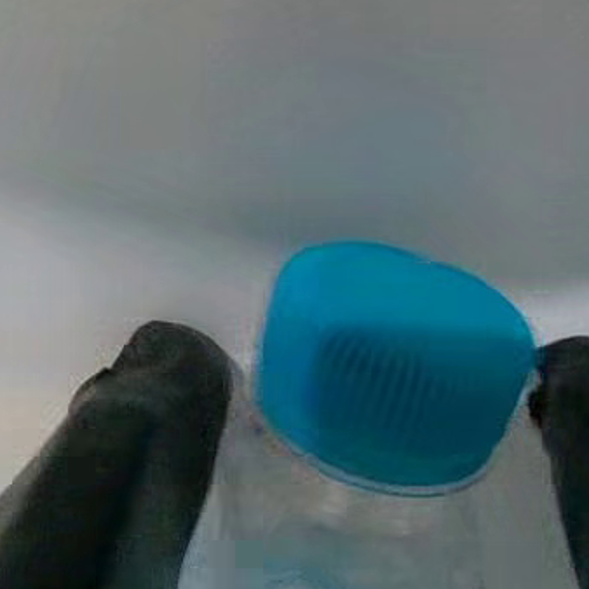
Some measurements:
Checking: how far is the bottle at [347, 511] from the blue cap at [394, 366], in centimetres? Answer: Approx. 2.3 centimetres.
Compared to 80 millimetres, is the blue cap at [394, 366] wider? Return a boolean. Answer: False
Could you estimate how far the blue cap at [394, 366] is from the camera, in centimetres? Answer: Approx. 8.9 centimetres.
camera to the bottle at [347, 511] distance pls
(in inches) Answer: Approx. 3.9 inches.
